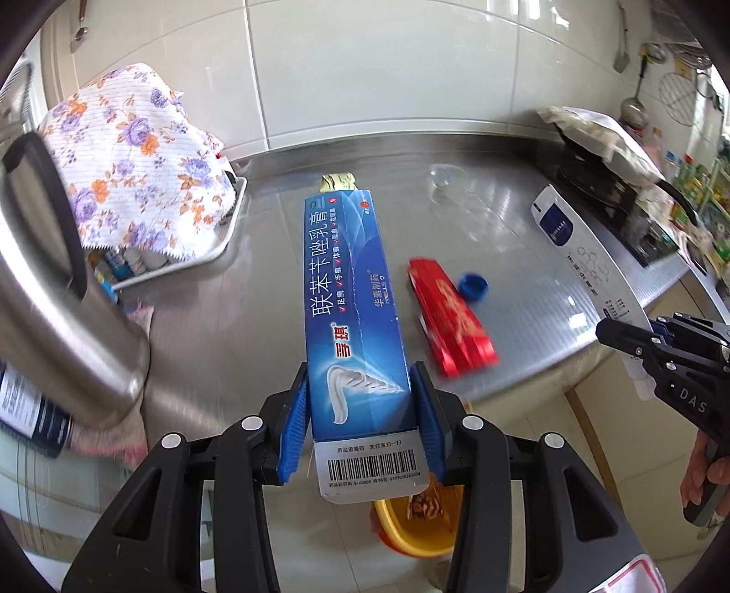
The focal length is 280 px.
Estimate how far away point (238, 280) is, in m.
0.320
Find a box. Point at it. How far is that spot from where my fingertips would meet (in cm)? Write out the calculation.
Where the fingertips would meet: at (363, 372), depth ≈ 13.1 cm
Box: at (368, 449), depth ≈ 8.8 cm
Forward = object depth - fingertip depth = 8.8 - 13.1 = -4.3 cm
Right of the fingertips ≈ 0.2 cm
Down from the fingertips ≈ 1.8 cm
Distance = sqrt(forward^2 + right^2 + down^2) = sqrt((-4.3)^2 + 0.2^2 + 1.8^2) = 4.7 cm
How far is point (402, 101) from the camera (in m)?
0.480
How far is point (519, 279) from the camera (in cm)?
29.9
